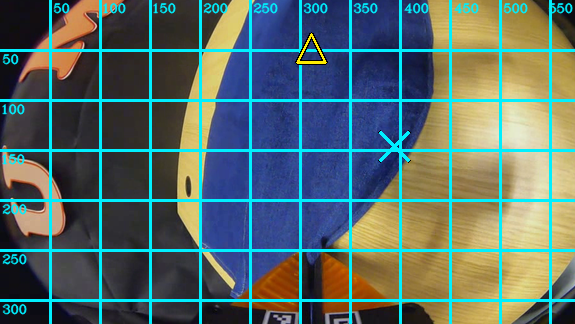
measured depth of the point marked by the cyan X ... 10.8 centimetres
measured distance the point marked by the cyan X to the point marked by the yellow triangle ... 11.6 centimetres
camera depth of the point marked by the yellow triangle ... 15.1 centimetres
